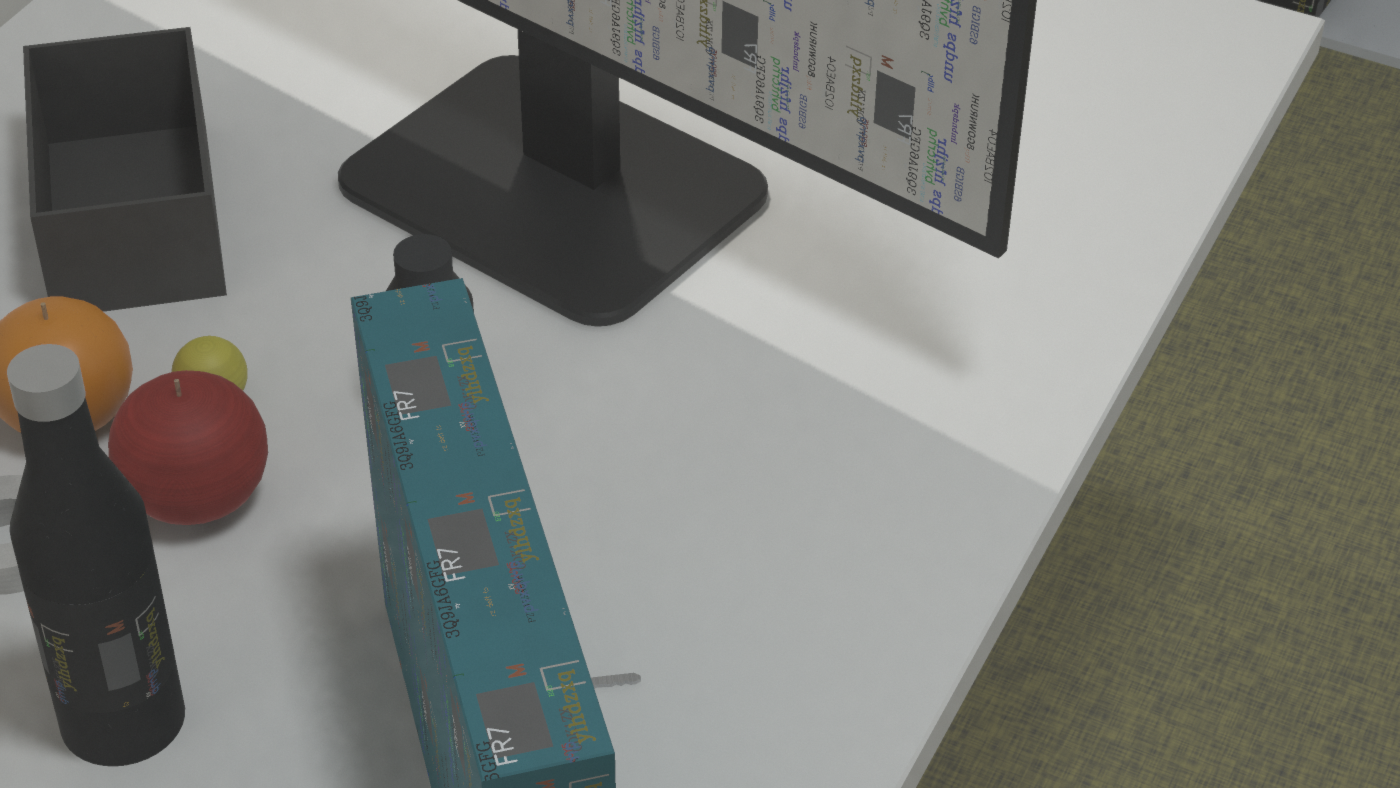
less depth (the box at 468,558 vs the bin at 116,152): box
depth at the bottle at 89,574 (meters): 1.1
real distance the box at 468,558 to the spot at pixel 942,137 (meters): 0.4
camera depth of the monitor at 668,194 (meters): 1.5
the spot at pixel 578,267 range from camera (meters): 1.5
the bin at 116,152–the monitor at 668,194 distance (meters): 0.3
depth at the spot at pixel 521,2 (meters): 1.5
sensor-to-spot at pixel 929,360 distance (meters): 1.4
